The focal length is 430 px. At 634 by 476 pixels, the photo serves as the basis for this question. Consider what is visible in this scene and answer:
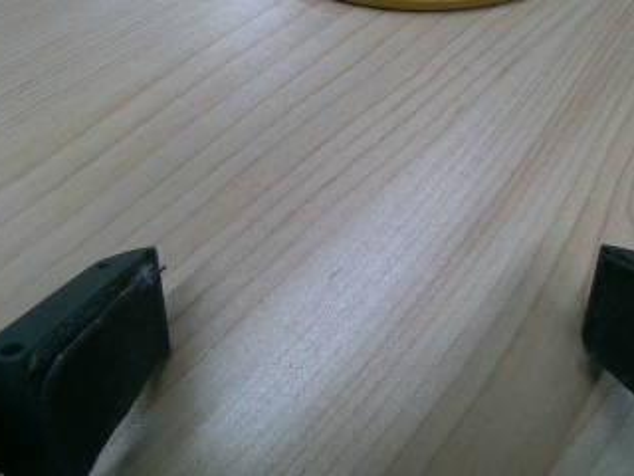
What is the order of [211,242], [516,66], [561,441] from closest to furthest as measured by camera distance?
1. [561,441]
2. [211,242]
3. [516,66]

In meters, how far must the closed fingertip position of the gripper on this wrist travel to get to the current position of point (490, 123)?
0.057

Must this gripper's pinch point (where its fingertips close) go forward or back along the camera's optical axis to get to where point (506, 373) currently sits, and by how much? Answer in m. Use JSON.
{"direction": "back", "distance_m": 0.020}

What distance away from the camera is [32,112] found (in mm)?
132

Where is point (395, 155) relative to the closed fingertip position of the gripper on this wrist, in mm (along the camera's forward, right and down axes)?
(7, 9, -31)

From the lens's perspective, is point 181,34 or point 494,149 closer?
point 494,149

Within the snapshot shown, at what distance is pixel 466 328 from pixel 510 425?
0.022 m

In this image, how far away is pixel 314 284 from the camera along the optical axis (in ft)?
0.342

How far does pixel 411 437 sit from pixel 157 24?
148 mm

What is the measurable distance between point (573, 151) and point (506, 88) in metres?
0.028

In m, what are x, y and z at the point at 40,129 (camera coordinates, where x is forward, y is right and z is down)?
(0.129, -0.082, -0.032)

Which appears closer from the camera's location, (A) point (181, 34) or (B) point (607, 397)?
(B) point (607, 397)

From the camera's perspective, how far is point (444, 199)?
113mm

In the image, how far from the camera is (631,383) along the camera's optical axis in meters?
0.072

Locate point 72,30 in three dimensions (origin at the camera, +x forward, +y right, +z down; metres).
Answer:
(0.147, -0.083, -0.070)

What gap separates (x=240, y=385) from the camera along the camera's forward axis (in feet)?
0.311

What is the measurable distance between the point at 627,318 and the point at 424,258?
0.145 ft

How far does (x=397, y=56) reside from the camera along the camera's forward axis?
0.137m

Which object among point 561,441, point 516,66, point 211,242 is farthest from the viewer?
point 516,66

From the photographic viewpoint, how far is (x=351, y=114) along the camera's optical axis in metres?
0.127

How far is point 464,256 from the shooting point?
0.347ft

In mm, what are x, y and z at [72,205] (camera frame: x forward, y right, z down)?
(117, -66, -9)

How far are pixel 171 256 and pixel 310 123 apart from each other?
5.4cm

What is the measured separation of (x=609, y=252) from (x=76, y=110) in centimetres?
14.4

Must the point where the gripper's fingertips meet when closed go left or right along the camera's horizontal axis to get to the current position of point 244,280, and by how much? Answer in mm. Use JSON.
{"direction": "left", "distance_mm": 30}

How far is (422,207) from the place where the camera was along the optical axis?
0.112 m
